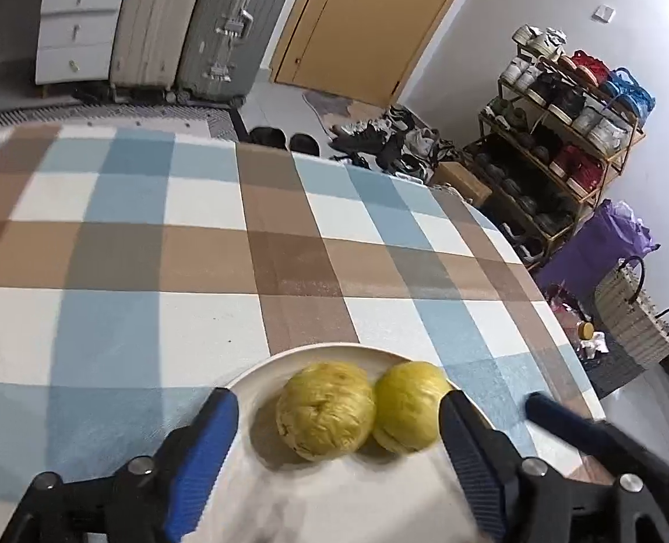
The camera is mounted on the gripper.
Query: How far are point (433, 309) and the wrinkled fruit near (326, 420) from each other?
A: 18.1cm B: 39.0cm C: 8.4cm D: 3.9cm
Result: A
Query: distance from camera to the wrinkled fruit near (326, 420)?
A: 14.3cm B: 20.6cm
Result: A
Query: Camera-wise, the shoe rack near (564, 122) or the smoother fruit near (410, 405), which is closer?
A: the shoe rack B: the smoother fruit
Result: B
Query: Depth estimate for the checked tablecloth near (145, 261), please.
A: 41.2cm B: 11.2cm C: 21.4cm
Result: C
